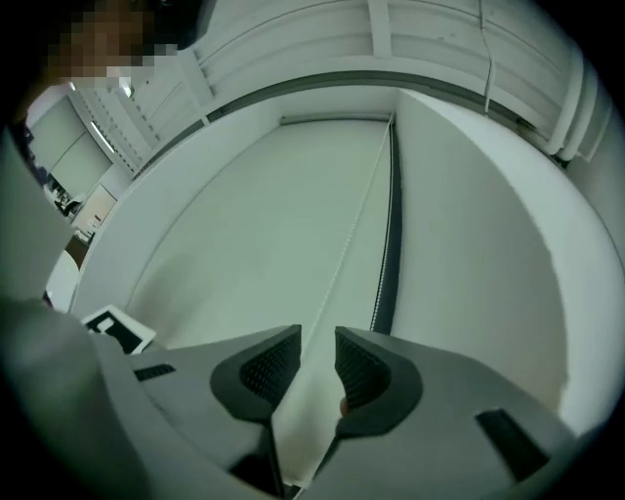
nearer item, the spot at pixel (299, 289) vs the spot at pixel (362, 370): spot at pixel (362, 370)
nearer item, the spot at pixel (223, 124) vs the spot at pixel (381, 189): spot at pixel (381, 189)
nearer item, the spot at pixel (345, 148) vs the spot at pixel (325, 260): spot at pixel (325, 260)
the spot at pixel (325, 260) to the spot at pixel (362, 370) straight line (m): 0.239
